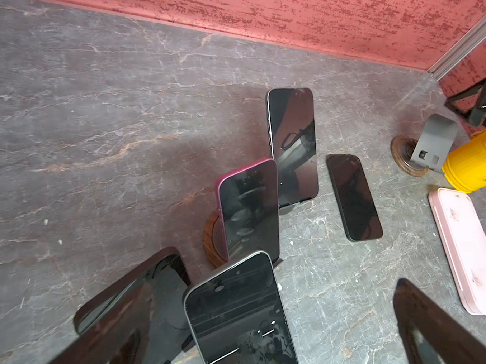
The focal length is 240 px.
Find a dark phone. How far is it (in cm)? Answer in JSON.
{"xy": [289, 103], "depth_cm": 31.7}
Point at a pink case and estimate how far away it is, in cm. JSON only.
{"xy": [483, 291], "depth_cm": 39.5}
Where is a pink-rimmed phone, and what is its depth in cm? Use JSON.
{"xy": [249, 186], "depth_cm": 24.6}
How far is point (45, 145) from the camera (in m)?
0.32
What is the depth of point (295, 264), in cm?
34.9
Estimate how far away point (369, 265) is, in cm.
38.5
